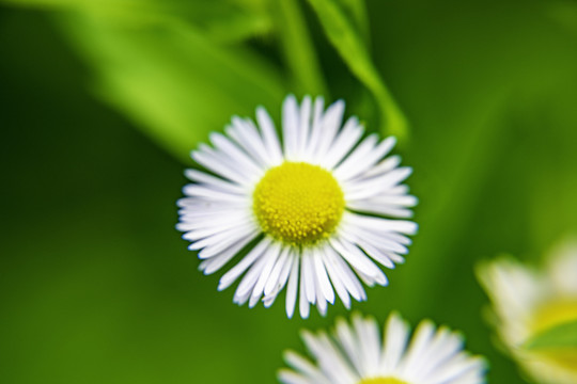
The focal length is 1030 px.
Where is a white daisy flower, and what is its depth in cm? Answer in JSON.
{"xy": [297, 207], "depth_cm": 7.1}
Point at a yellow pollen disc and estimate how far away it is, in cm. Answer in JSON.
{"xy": [298, 203], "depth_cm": 7.2}
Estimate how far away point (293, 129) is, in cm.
7.4
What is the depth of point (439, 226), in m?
0.088
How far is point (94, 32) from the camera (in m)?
0.098
